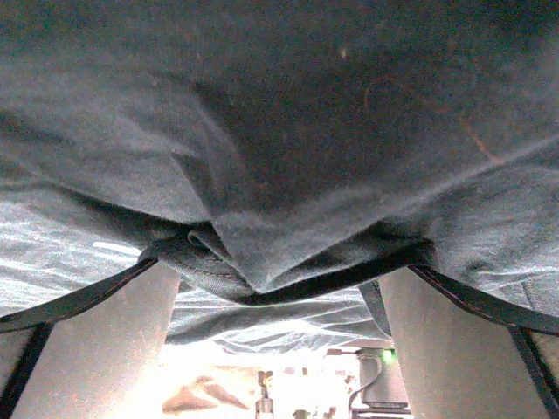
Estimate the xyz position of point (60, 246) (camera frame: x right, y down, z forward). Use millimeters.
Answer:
(-98, 14, 150)

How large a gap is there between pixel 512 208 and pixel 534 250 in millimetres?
28

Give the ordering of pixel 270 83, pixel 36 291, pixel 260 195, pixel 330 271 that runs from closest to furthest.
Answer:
pixel 270 83, pixel 260 195, pixel 330 271, pixel 36 291

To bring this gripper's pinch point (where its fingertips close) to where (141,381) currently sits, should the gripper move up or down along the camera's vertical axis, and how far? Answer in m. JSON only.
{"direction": "down", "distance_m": 0.036}

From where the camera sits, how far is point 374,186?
8.3 centimetres

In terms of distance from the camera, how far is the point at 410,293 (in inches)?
4.39

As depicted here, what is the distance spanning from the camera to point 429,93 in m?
0.064

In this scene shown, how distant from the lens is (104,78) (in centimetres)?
6.6

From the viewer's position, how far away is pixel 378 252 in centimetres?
11.7

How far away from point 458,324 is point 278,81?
0.228 ft

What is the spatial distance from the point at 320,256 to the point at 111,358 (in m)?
0.069

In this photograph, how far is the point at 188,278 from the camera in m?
0.136

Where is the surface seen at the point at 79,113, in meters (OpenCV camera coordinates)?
(-0.045, -0.023, 0.076)

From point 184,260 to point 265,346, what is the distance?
0.281 metres

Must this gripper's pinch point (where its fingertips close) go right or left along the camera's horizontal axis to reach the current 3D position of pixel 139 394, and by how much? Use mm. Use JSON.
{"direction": "left", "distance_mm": 43}

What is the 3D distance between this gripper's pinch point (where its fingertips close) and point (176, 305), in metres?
0.106

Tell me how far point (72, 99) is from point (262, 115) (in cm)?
4.1

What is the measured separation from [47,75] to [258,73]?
0.042 meters

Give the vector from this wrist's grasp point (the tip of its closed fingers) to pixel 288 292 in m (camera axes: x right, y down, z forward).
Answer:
(0.005, 0.015, -0.007)

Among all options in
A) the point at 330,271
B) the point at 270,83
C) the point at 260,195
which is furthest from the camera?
the point at 330,271

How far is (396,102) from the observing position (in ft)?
0.217

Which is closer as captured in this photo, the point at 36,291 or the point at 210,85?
the point at 210,85

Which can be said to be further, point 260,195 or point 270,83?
point 260,195

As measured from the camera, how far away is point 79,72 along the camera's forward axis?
0.215ft

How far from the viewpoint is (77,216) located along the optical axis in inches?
4.55

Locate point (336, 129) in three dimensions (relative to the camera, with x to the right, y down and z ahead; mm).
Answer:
(12, -18, 72)

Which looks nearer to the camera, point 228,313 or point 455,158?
point 455,158
